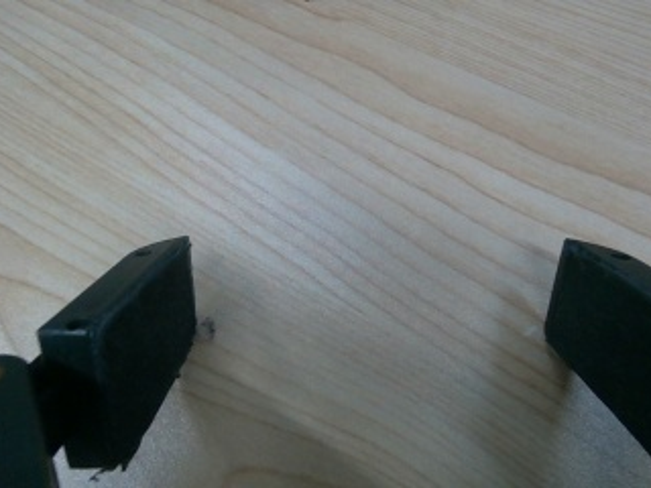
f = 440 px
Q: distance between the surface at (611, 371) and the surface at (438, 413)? 3.4 cm.
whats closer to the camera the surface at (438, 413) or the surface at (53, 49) The surface at (438, 413).
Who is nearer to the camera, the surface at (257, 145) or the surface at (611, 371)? The surface at (611, 371).
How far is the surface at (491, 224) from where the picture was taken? 11.4 cm.
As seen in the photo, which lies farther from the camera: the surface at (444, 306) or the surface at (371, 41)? The surface at (371, 41).
